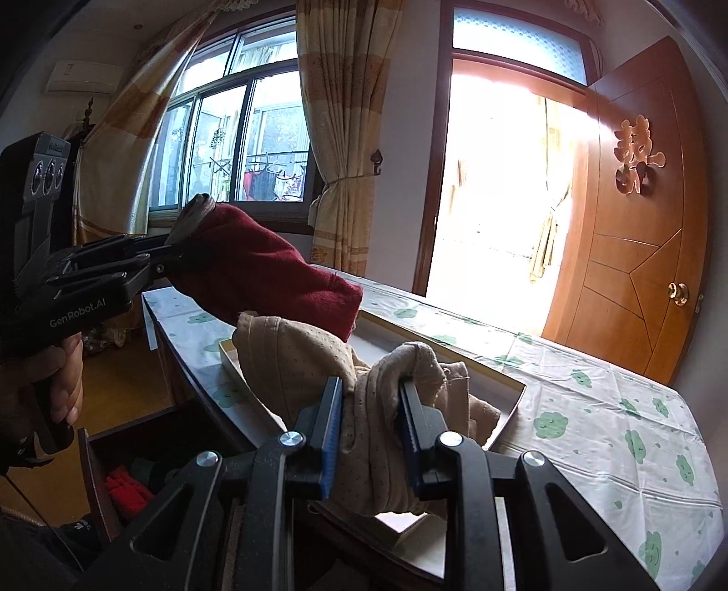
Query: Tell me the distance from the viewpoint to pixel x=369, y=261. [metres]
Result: 1.3 m.
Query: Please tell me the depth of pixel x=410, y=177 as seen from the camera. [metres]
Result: 1.2 m.
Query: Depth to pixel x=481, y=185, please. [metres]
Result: 2.4 m.
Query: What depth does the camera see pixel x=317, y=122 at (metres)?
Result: 1.0 m.
